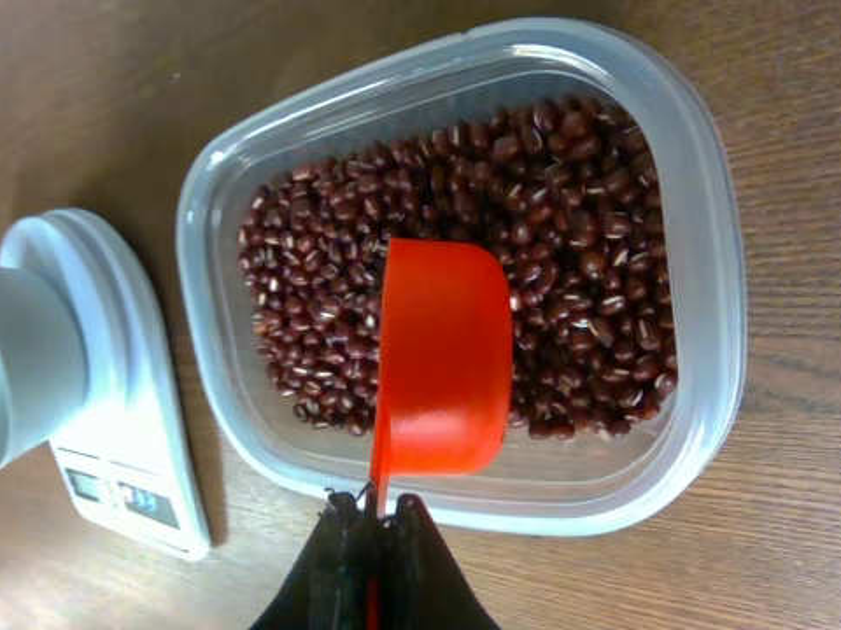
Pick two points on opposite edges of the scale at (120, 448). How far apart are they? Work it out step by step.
Real span ≈ 22.2 cm
Edges: (56, 211), (154, 547)
Apparent span = √((154 - 56)² + (547 - 211)²) = 350 px
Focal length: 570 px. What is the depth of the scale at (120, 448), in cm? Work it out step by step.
Depth = focal length · real span / apparent span = 570 · 22.2 / 350 = 36.2 cm
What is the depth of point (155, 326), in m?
0.324
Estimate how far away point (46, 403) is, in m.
0.303
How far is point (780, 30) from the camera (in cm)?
14.7
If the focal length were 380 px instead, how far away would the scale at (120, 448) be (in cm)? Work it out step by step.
Depth = focal length · real span / apparent span = 380 · 22.2 / 350 = 24.1 cm
